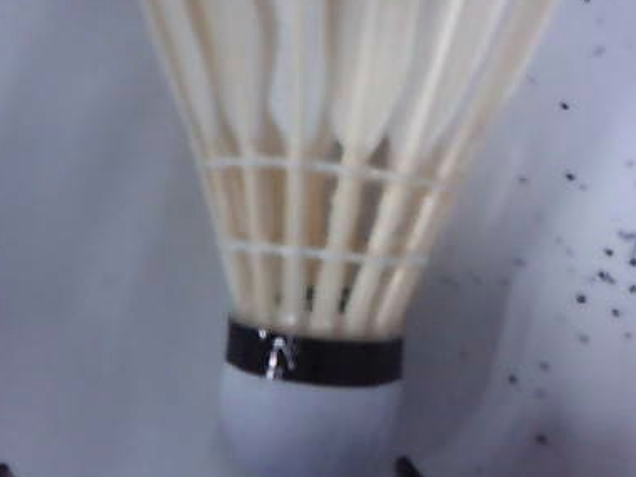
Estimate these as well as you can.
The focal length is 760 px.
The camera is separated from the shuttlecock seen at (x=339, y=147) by 10 cm.
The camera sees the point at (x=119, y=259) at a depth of 14 cm.
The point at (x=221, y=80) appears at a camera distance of 10 cm.
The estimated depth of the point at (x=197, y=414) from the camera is 13 cm.
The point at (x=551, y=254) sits 13 cm from the camera.
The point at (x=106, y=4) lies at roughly 15 cm from the camera.
